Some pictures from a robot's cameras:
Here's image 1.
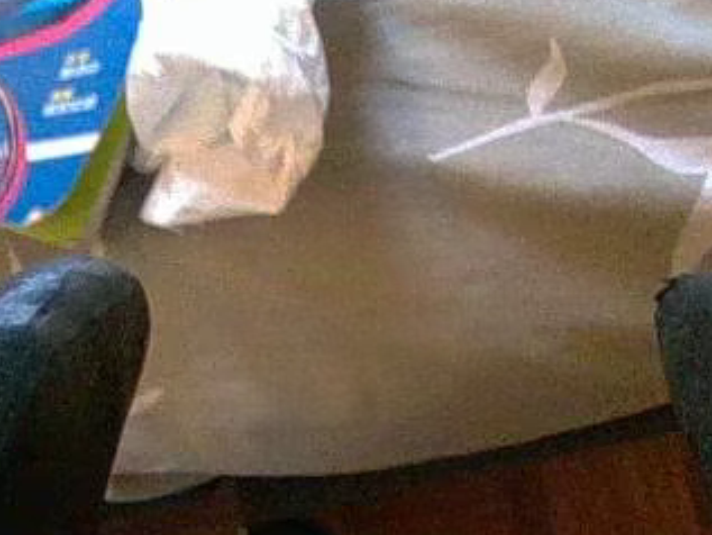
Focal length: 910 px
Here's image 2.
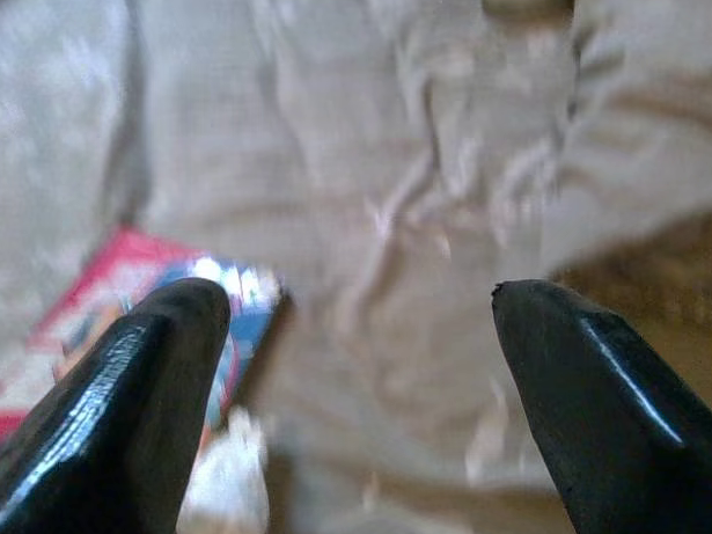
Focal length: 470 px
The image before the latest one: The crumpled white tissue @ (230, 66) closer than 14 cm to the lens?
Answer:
nope
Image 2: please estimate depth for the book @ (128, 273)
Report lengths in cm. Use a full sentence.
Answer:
Seen from the camera, the book @ (128, 273) lies at a depth of 31.4 cm.
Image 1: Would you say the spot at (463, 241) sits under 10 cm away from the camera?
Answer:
nope
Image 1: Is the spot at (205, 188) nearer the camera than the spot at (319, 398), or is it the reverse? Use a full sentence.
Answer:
From the camera's viewpoint, the closer of the spot at (205, 188) and the spot at (319, 398) is the spot at (205, 188).
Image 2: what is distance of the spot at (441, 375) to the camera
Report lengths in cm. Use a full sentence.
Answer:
The spot at (441, 375) sits 30.1 cm from the camera.
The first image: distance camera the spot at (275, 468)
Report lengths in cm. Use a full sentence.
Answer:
The distance between the lens and the spot at (275, 468) is 25.9 cm.
